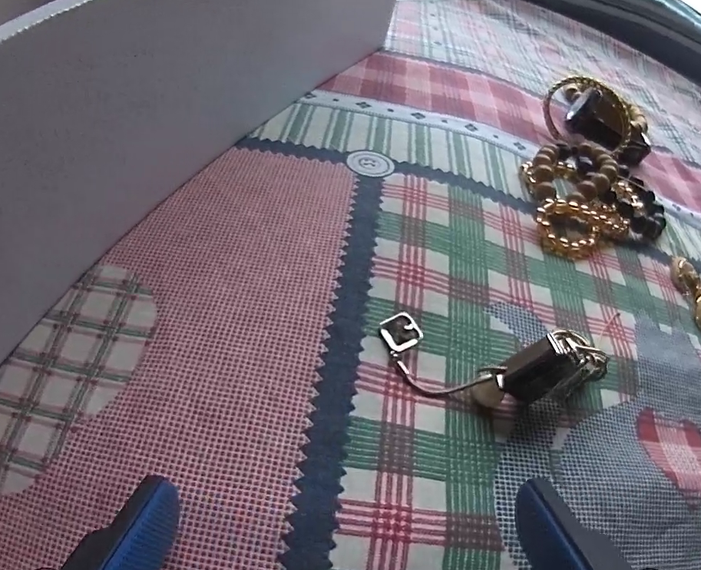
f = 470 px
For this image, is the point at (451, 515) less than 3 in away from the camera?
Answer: no
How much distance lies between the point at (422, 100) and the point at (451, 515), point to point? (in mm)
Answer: It's about 250 mm.
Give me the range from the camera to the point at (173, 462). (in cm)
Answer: Depth: 12.0 cm.
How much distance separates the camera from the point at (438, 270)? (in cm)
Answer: The depth is 18.9 cm.
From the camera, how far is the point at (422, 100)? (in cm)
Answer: It's roughly 28.9 cm from the lens.
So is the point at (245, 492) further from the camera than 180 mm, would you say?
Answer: no
